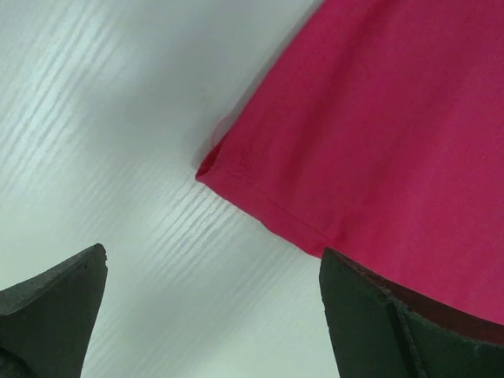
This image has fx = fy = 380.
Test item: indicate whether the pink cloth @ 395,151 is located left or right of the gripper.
Easy: right.
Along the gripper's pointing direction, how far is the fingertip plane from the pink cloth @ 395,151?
7.9cm from the fingertips.
